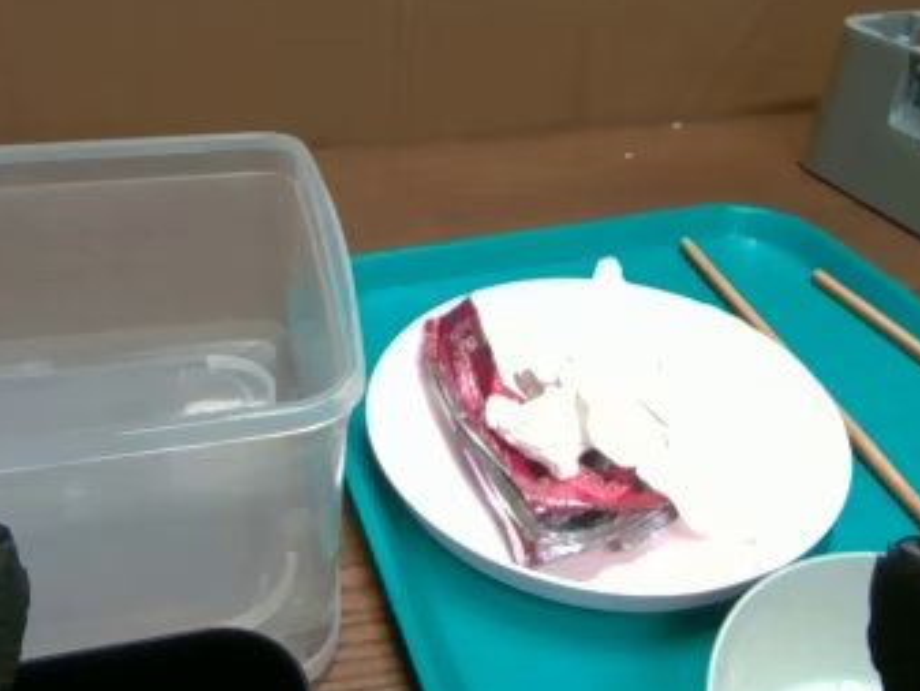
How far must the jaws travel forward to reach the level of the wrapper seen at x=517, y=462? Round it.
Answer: 18cm.
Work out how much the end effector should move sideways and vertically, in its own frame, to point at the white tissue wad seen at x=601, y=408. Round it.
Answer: Right: 6cm / down: 12cm.
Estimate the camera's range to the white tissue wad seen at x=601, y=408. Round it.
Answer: 33cm.
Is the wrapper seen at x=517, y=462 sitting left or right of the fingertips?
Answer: Right.
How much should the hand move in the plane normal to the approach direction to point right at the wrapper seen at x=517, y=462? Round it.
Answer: Right: 2cm / down: 13cm.
